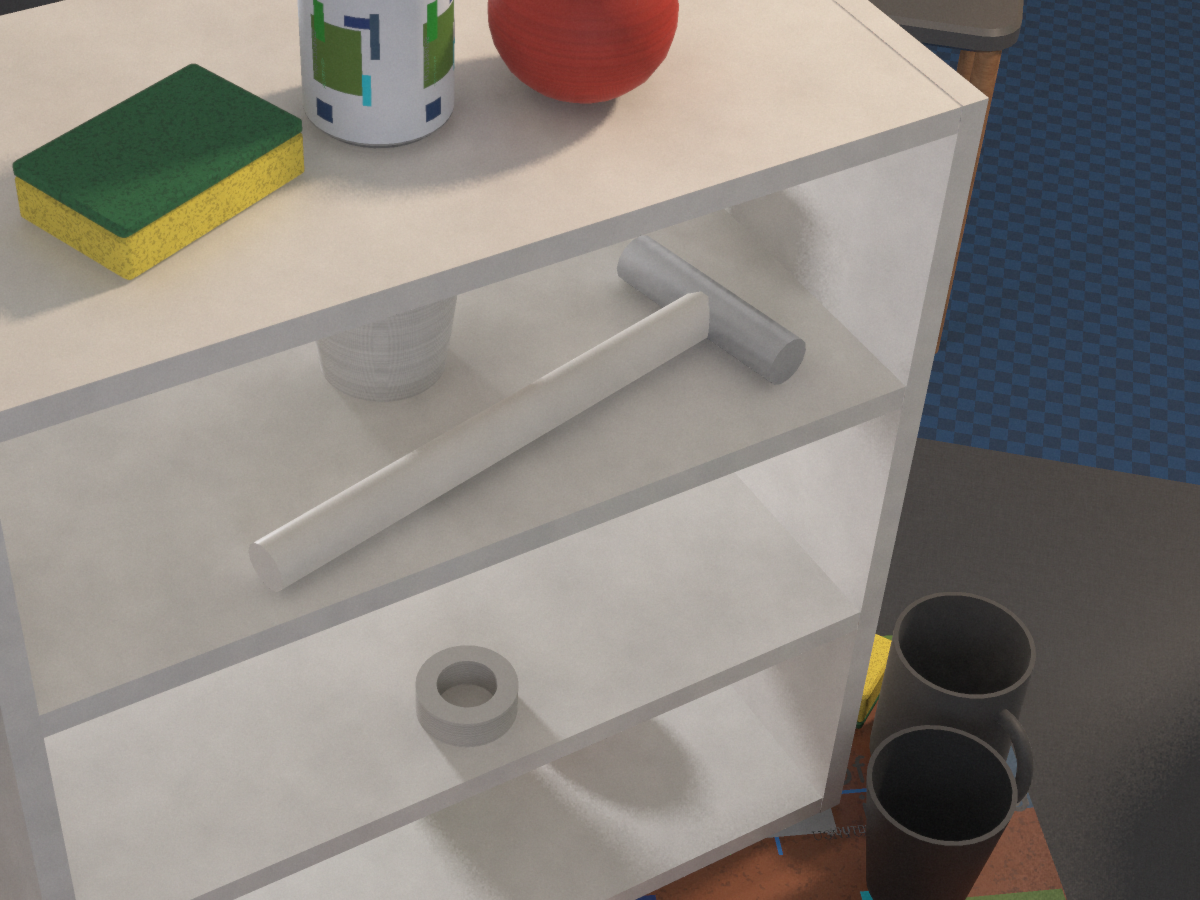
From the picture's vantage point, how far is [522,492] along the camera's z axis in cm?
99.9

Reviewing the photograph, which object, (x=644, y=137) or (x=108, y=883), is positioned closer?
(x=644, y=137)

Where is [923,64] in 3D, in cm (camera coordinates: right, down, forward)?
(15.0, -17.9, 97.8)

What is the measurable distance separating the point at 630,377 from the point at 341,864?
0.384 m

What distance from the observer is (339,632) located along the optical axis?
1153 mm

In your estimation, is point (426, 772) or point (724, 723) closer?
point (426, 772)

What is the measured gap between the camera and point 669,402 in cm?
105.1

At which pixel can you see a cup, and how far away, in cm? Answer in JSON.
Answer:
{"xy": [936, 804], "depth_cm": 127.1}

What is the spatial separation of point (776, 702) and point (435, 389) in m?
0.376

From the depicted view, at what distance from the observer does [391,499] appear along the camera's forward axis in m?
0.960

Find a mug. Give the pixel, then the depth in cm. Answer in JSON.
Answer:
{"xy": [964, 662], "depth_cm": 134.7}

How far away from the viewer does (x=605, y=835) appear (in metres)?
1.270

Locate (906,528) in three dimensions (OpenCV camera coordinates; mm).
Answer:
(218, 56, 1499)

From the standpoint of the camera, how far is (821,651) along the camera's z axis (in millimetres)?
1240

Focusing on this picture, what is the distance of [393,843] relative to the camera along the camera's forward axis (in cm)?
125.8

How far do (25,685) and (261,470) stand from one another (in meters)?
0.175

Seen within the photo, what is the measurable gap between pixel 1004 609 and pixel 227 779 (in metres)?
0.499

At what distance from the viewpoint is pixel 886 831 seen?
47.15 inches
